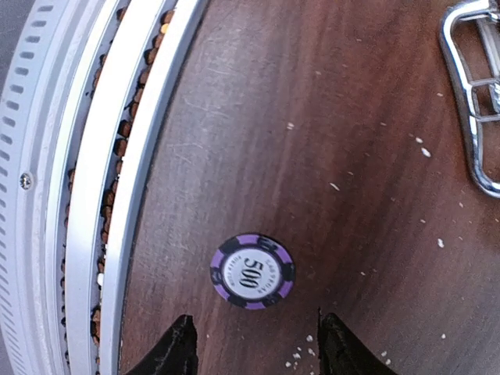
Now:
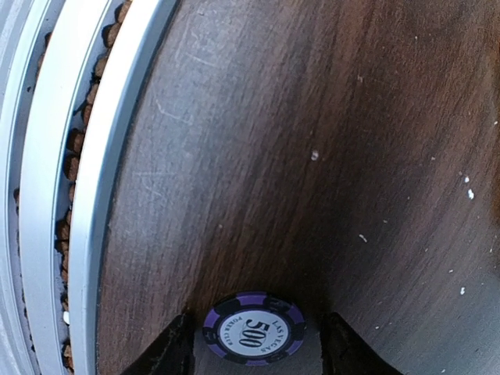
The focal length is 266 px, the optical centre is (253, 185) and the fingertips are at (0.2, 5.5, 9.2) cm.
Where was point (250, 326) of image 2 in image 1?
[248, 265]
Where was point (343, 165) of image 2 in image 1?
[311, 131]
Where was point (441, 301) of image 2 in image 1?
[421, 252]
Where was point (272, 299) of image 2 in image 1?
[263, 238]
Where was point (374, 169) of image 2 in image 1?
[335, 134]
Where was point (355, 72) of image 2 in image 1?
[314, 69]
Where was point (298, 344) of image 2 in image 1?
[288, 286]
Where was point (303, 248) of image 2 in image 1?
[289, 195]
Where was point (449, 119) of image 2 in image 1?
[392, 94]
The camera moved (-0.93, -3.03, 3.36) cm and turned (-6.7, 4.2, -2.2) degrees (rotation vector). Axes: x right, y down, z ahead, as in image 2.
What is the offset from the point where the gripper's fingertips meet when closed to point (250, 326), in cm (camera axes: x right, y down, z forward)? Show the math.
Same point in image 1: (248, 265)
Lens distortion: too large to triangulate
Estimated depth ≈ 9.0 cm
Right of the camera ≈ -0.1 cm
Down from the camera ≈ 5.3 cm
From the fingertips = (right, down, depth) − fingertips = (-0.1, 5.3, 9.0) − (0.2, 5.5, 9.2) = (-0.3, -0.2, -0.2) cm
Would closing now pinch that exact spot? yes
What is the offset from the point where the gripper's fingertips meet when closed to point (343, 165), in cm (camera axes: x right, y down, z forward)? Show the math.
Same point in image 1: (311, 131)
Lens distortion: small
With the camera's turn undone = (311, 131) rotated by (6.7, -4.2, 2.2) degrees = (295, 101)
Parallax in y = 101 − 165 = -64 px
Pixels from centre = 101 − 185 = -84 px
Depth = (focal length × move down − pixels from centre × move ahead) / parallax = (266 × (-3.03) − (-84) × 3.36) / (-64) = (-805.98 − (-282.24)) / (-64) = -523.74 / (-64) = 8.2 cm
Right of the camera ≈ 2.9 cm
Down from the camera ≈ -0.7 cm
From the fingertips = (right, down, depth) − fingertips = (2.9, -0.7, 8.2) − (0.2, 5.5, 9.2) = (2.7, -6.2, -1.0) cm
Would closing now pinch that exact spot? no
